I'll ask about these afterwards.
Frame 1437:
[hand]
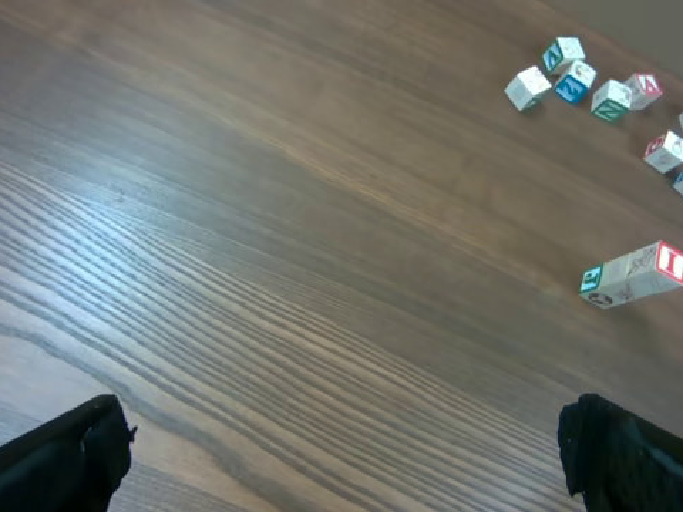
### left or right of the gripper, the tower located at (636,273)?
right

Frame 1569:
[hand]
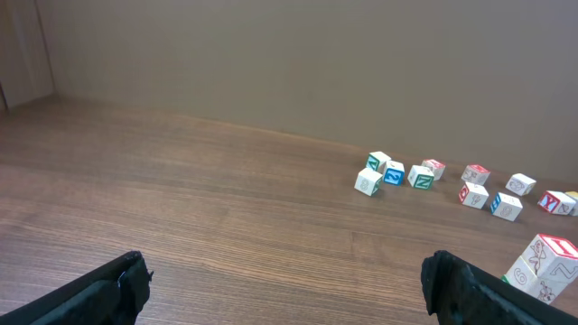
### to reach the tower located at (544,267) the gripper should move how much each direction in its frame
right 23.5 centimetres / down 13.3 centimetres / forward 12.8 centimetres

